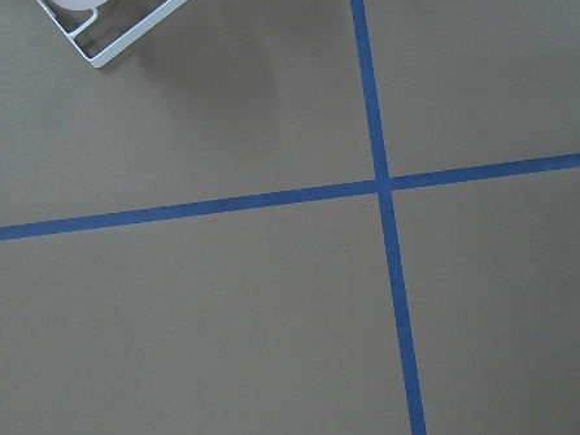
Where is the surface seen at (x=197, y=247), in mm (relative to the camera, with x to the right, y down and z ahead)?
(-67, 22, 441)

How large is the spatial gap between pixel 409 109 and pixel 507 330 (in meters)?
0.17

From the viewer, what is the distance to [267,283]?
0.43 metres

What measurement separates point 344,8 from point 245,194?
16.1cm

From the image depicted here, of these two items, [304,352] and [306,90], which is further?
[306,90]

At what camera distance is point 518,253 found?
0.42 meters

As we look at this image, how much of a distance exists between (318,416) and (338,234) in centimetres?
12.8

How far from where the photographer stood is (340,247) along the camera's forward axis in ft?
1.42

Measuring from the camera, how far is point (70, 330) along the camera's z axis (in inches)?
17.28

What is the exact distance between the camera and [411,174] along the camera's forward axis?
1.434 ft

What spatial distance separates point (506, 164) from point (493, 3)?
12.4 centimetres

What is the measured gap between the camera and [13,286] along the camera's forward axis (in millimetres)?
447

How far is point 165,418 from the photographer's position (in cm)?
42.4

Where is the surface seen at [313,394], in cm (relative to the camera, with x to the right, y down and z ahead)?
(1.6, 12.3, 41.8)

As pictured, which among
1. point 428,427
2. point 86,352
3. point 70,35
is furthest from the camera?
point 70,35

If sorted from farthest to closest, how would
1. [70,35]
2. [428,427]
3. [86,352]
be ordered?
[70,35]
[86,352]
[428,427]

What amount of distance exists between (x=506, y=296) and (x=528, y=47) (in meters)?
0.18

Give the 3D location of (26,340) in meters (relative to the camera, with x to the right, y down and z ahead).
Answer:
(-0.191, 0.090, 0.440)

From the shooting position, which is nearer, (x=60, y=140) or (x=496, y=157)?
(x=496, y=157)

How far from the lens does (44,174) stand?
0.46m

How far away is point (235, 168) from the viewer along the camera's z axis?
448mm

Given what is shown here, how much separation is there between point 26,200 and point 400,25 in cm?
31.0
